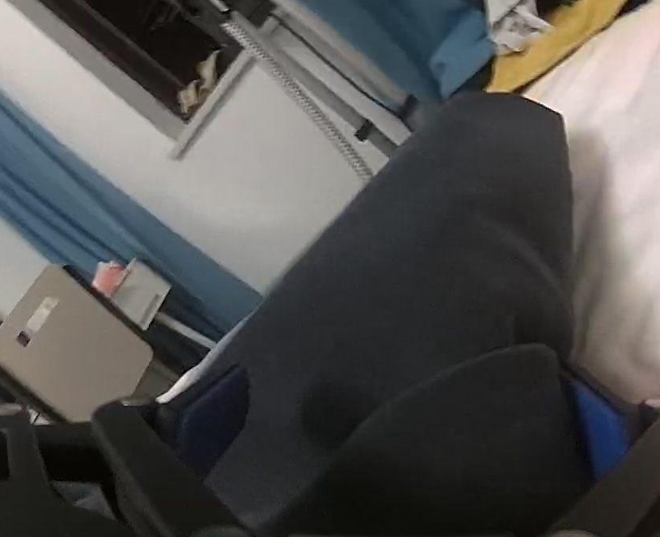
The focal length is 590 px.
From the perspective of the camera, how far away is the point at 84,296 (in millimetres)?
1313

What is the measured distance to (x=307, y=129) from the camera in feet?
5.118

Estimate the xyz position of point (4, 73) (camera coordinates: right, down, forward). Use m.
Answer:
(-1.084, -0.608, 1.660)

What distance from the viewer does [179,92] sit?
171.0 centimetres

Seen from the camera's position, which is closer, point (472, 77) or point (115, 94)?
point (472, 77)

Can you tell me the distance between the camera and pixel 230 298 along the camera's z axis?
6.404 ft

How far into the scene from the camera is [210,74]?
1597 millimetres

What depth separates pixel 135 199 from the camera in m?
1.877

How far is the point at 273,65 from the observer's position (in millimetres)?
1074

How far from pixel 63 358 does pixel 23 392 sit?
12.9 cm

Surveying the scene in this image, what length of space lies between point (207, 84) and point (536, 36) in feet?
3.401

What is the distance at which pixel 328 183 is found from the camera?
164.9cm

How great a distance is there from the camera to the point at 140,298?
177.3cm

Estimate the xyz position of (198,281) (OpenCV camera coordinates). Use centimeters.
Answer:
(-43.2, 4.4, 191.2)

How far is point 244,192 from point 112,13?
69.1 cm

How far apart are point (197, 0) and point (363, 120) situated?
44.3 cm

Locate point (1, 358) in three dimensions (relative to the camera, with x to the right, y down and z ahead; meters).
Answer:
(-0.694, 0.195, 1.102)

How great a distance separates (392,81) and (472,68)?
150 mm

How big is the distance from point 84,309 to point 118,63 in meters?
0.799
